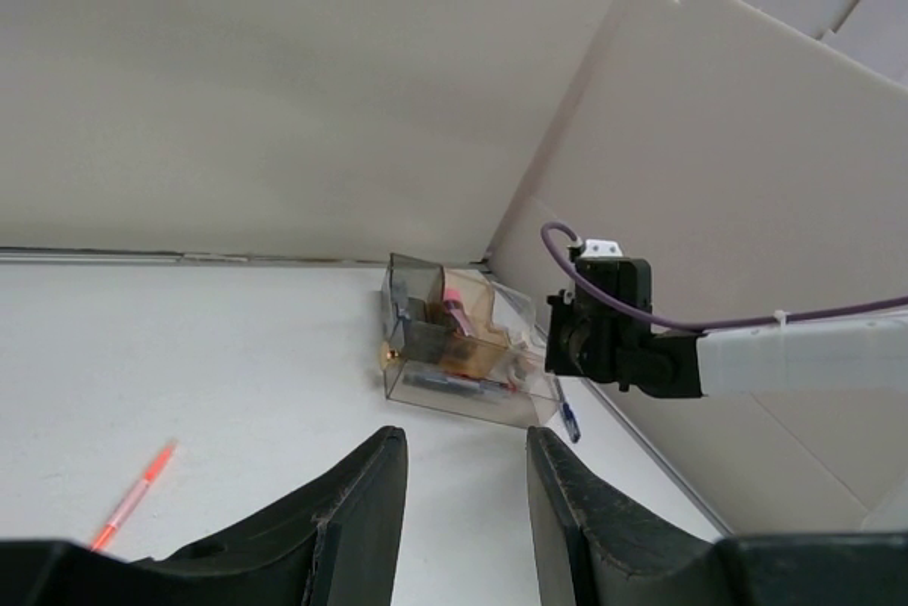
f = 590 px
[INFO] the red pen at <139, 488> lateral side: left
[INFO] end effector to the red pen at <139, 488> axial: 5.8 inches
